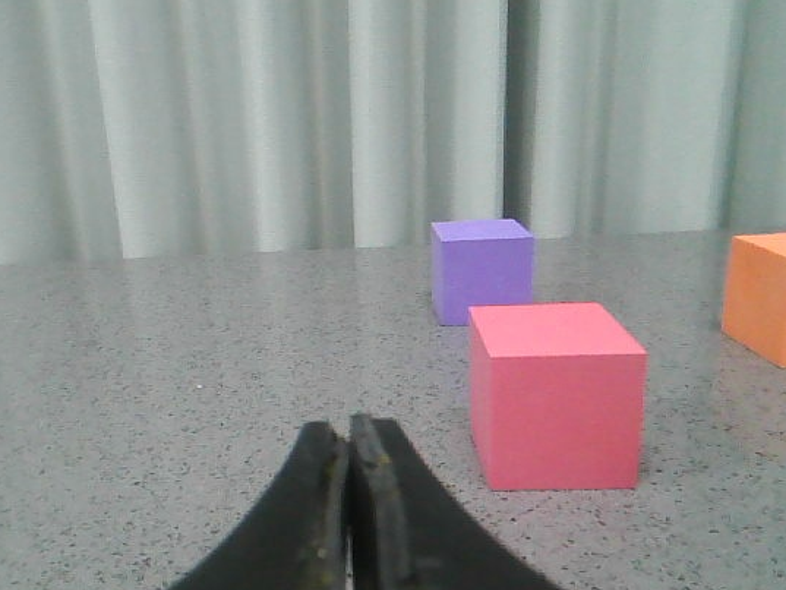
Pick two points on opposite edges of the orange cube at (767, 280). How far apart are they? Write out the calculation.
Real span ≈ 7.2 cm
Endpoints: (767, 234), (767, 359)
Span in pixels = 359 - 234 = 125 px
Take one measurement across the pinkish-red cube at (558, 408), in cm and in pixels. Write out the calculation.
Real span ≈ 8.2 cm
Endpoints: (558, 303), (558, 488)
Span in pixels = 488 - 303 = 185 px
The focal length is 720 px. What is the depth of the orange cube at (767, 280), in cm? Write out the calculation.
Depth = focal length · real span / span in pixels = 720 · 7.2 / 125 = 41.5 cm
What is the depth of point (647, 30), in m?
0.677
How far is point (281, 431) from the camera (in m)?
0.356
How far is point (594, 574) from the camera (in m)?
0.249
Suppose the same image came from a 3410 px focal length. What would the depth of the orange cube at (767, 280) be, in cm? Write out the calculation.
Depth = focal length · real span / span in pixels = 3410 · 7.2 / 125 = 196.4 cm
